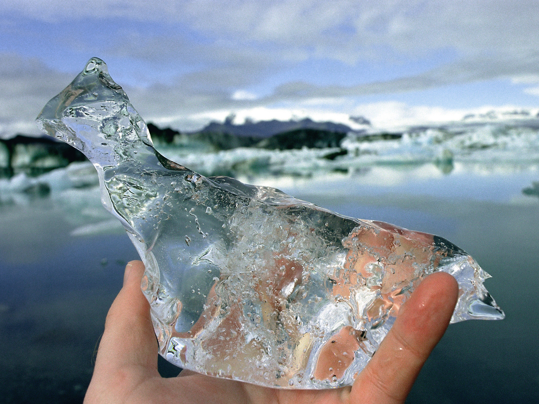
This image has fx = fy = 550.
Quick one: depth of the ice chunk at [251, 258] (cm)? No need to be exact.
Approximately 27 centimetres
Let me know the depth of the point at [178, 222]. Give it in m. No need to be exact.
Approximately 0.26 metres
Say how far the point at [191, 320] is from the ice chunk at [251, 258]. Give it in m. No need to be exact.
Approximately 0.04 metres
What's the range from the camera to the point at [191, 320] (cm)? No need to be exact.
Approximately 26 centimetres
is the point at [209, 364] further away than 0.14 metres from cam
Yes
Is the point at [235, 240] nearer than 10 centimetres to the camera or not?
No
